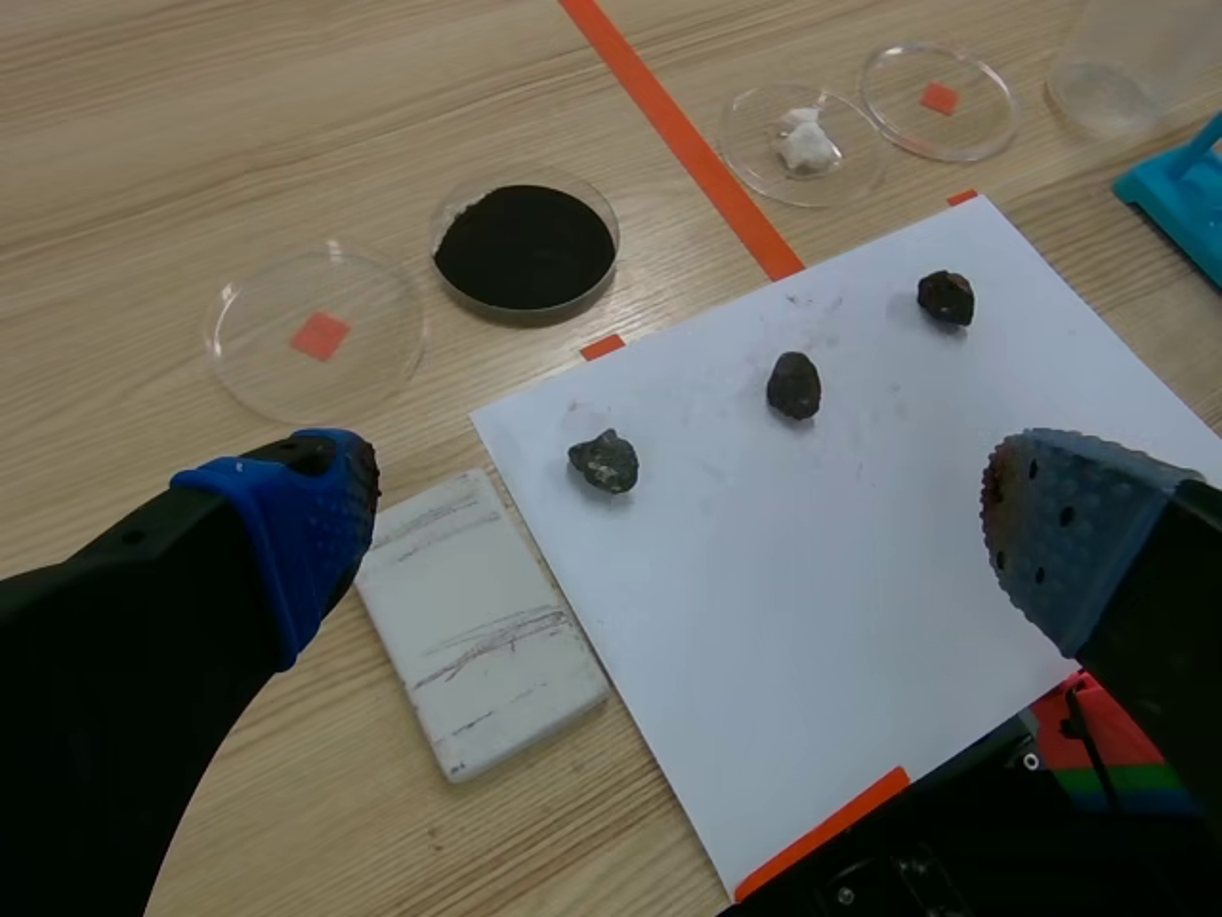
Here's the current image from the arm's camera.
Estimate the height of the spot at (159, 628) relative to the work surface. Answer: The spot at (159, 628) is 20.7 centimetres above the work surface.
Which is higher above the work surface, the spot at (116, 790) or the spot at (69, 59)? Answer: Of the spot at (116, 790) and the spot at (69, 59), the spot at (116, 790) is higher.
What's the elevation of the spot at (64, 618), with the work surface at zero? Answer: Measured up from the work surface, the spot at (64, 618) is at 21.8 centimetres.
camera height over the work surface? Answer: The lens's height over the work surface is 28.3 centimetres.
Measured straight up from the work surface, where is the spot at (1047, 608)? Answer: The spot at (1047, 608) is 19.2 centimetres above the work surface.
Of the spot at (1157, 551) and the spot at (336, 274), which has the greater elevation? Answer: Of the spot at (1157, 551) and the spot at (336, 274), the spot at (1157, 551) is higher.
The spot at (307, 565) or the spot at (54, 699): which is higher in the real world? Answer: Of the spot at (307, 565) and the spot at (54, 699), the spot at (54, 699) is higher.
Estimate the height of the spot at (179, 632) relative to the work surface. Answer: Relative to the work surface, the height of the spot at (179, 632) is 20.4 centimetres.
